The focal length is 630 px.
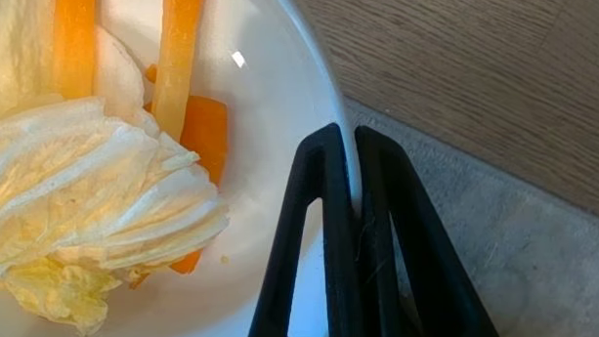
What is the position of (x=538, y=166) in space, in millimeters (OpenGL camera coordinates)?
(292, 2, -769)

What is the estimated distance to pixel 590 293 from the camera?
81.0cm

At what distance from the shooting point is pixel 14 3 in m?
0.143

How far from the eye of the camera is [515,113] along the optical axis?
0.755m

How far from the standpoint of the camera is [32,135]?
14.1 cm

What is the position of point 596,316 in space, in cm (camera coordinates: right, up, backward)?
(38.7, -19.4, -81.9)

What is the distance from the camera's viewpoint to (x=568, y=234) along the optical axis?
78.8 cm

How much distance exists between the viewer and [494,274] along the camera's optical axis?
82.2cm

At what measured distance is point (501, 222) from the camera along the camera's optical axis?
2.612 feet

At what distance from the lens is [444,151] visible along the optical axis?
78.0 centimetres

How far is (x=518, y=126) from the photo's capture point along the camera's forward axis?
2.490ft

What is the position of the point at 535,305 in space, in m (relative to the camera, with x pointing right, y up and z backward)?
(0.310, -0.180, -0.824)
